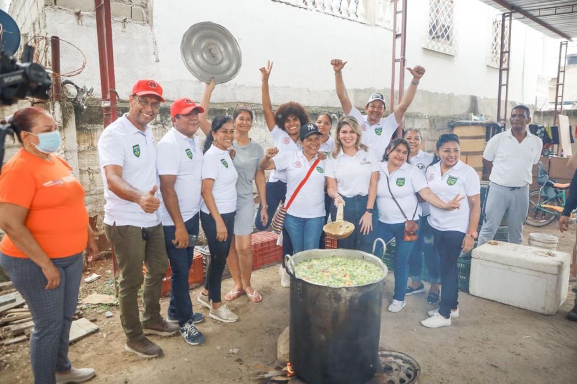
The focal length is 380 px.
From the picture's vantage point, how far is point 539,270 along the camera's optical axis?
437 centimetres

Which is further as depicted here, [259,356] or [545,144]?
[545,144]

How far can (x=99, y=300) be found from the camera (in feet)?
15.0

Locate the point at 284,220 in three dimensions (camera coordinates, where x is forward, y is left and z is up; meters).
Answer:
(4.30, 0.05, -0.32)

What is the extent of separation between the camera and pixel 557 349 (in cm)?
372

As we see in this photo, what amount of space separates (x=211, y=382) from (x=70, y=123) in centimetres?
382

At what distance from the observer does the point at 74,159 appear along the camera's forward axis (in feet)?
16.7

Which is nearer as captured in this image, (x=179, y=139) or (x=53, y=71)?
(x=179, y=139)

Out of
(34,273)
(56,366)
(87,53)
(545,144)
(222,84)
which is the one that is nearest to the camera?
(34,273)

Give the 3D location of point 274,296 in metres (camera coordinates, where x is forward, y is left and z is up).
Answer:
(4.93, 0.18, -1.37)

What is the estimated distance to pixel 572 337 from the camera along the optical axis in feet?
12.9

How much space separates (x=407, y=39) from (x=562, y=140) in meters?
7.63

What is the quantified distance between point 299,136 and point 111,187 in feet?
7.45

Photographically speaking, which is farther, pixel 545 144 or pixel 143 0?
pixel 545 144

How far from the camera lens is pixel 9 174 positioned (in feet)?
7.79

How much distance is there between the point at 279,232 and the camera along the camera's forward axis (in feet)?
14.4

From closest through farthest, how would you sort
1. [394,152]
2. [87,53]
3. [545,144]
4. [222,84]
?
[394,152] → [87,53] → [222,84] → [545,144]

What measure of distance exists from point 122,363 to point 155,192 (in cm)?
167

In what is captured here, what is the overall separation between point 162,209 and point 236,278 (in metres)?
1.71

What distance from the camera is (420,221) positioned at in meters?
4.62

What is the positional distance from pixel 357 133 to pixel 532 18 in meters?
8.83

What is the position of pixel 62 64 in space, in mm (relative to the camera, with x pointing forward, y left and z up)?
(4972, 2967, 1673)

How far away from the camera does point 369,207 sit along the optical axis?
4167 mm
